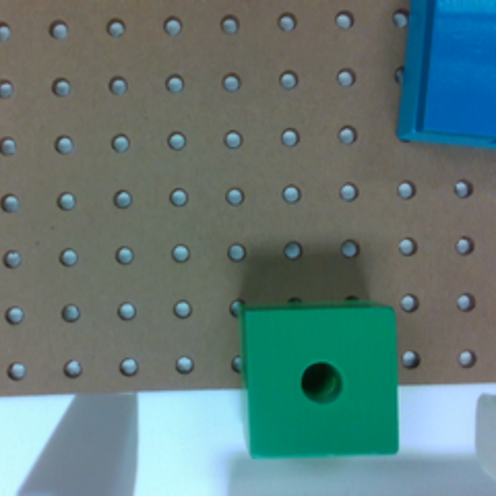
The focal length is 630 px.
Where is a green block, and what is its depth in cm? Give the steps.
Pixel: (319, 362)
Edges: (317, 305), (323, 456)
Apparent size = √((323 − 317)² + (456 − 305)²) = 151 px
True size ≈ 5.9 cm
Depth = focal length × true size ÷ apparent size = 630 × 5.9 ÷ 151 = 24.6 cm
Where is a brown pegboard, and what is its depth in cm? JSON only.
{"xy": [34, 58], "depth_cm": 27.6}
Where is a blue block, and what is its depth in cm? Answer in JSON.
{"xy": [449, 108], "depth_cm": 24.8}
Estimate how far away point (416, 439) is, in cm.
28.1
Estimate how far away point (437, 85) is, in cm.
24.8
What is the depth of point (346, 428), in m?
0.25
